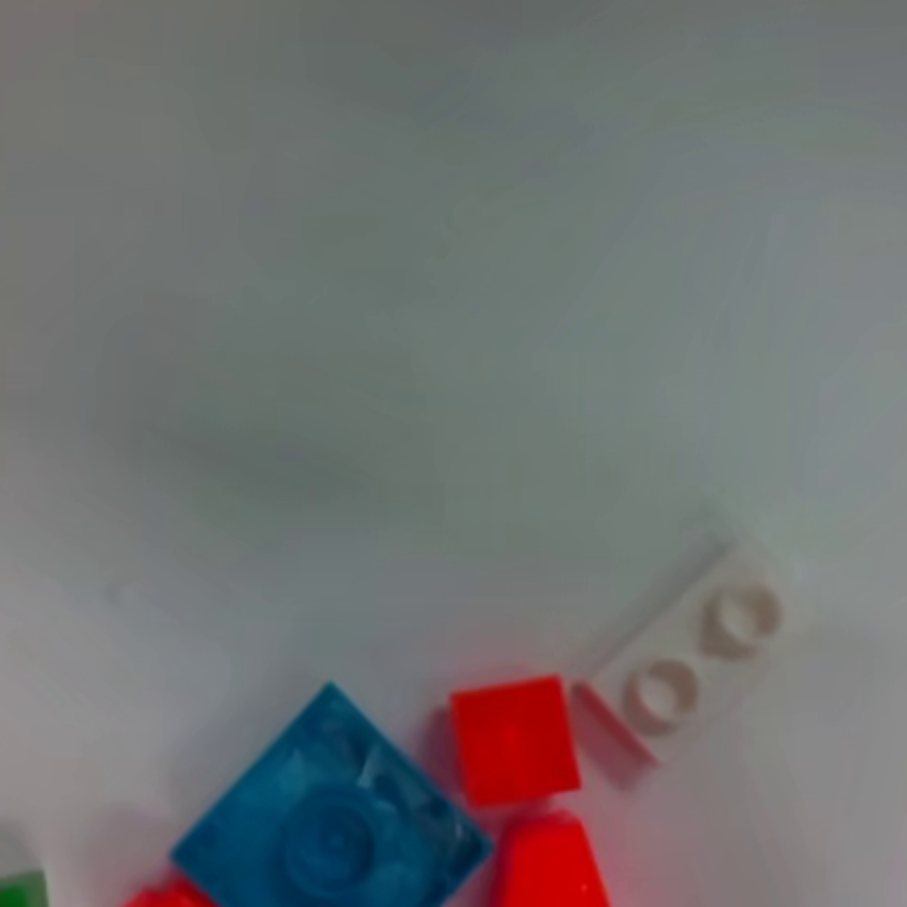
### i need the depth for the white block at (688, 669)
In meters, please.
~0.180 m.

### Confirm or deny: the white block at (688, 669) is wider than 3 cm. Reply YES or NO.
NO.

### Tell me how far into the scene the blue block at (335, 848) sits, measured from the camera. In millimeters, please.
~177 mm.

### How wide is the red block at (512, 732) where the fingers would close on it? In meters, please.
~0.015 m.

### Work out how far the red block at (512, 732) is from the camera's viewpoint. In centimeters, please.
~17.7 cm.

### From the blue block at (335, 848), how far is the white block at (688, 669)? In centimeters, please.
~5.5 cm.

